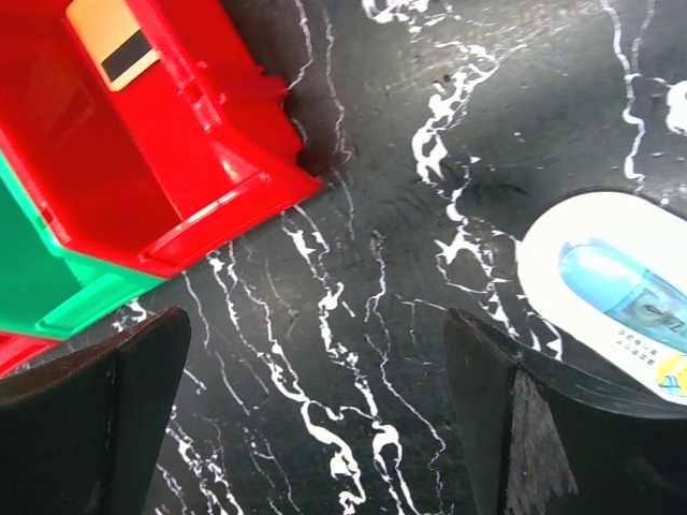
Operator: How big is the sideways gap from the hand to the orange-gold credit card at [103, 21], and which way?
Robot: 12.4 cm left
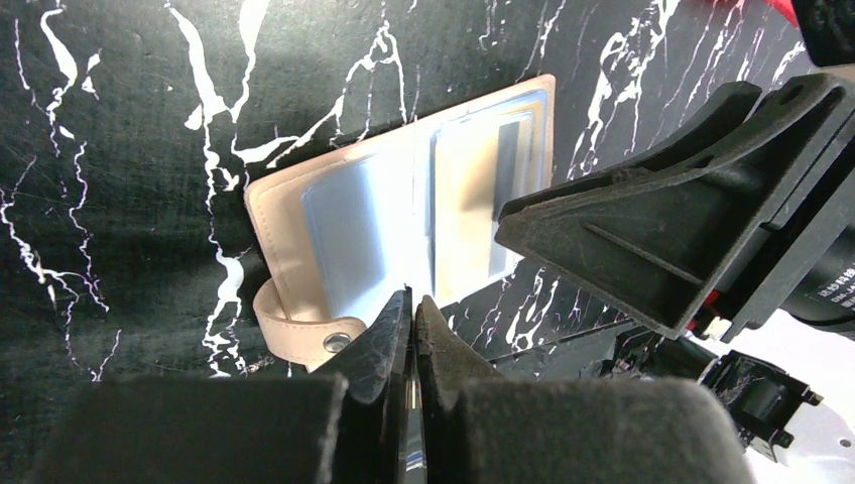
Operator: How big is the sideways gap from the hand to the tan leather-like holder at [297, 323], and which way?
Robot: 4.2 cm left
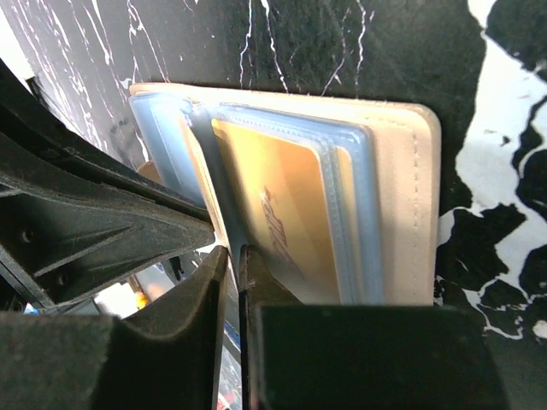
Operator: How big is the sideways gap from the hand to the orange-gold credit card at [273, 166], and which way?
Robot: 1.4 cm right
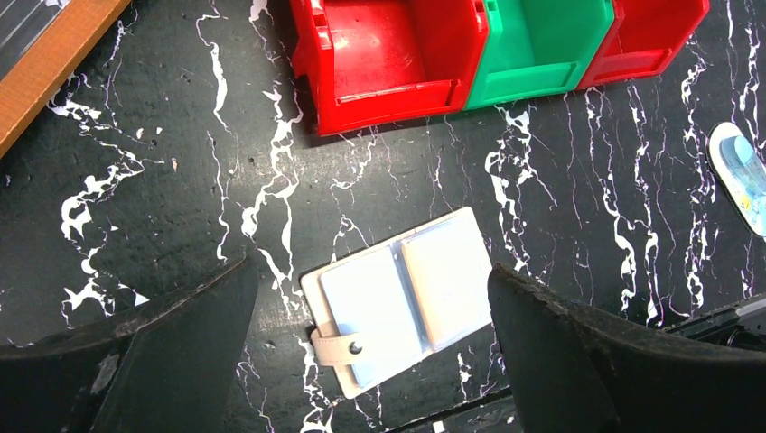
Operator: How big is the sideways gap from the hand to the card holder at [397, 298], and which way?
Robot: 2.0 cm right
